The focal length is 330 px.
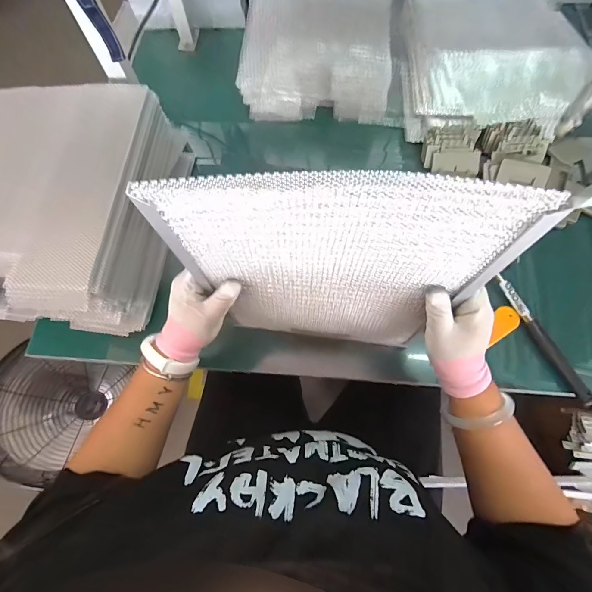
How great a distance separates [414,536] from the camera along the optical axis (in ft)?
0.83

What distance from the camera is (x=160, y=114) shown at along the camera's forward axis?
1.730 ft

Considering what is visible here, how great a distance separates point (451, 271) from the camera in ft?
0.97

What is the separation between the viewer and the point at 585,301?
648 millimetres

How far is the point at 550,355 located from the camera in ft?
1.63

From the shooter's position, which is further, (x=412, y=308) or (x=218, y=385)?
(x=218, y=385)

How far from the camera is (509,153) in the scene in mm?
573

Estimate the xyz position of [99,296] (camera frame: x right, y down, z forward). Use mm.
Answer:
(-243, 1, 404)

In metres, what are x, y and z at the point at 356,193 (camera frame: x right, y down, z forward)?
(0.042, -0.071, 0.226)

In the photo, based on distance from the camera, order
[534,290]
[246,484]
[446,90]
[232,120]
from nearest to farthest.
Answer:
[246,484] → [446,90] → [534,290] → [232,120]

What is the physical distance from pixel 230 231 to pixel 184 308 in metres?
0.14

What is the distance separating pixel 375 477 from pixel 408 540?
0.171ft

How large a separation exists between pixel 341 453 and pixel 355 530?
7.4 cm

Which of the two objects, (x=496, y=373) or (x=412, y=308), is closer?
(x=412, y=308)

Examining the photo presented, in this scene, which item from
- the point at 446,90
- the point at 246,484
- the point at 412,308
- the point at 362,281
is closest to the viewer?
the point at 246,484

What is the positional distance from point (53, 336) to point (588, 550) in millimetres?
745

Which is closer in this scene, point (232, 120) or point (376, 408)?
point (376, 408)

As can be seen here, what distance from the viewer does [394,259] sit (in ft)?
0.94

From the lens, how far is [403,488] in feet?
0.94

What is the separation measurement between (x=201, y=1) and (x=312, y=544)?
3.239 ft

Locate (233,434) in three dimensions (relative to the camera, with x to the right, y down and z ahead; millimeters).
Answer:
(-134, 298, 700)

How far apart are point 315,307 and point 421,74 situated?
21.08 inches

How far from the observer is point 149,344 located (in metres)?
0.39
